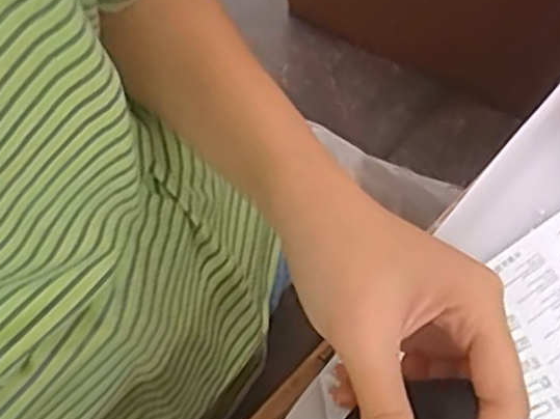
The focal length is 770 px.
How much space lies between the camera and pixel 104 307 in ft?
1.183

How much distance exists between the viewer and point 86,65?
0.961ft

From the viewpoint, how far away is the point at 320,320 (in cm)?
28.6

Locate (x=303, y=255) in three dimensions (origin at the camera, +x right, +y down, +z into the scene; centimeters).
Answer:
(1.0, 1.8, 30.1)

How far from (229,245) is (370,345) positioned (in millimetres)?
179

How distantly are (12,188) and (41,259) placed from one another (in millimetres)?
37

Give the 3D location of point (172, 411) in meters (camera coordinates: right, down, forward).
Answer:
(-0.058, 0.111, 0.435)

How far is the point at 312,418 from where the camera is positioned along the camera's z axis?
1.343 ft

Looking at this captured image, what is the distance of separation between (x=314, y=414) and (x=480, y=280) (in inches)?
6.56

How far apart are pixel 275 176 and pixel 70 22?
0.101 metres

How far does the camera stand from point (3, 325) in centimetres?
32.4

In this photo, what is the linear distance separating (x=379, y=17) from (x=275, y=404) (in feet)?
3.855

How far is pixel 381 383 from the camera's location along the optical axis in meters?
0.269

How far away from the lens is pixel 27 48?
27.0 cm

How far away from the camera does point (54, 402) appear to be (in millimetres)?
365

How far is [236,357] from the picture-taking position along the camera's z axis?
469mm

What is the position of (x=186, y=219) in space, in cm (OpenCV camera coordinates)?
(-4.9, 0.5, 40.8)
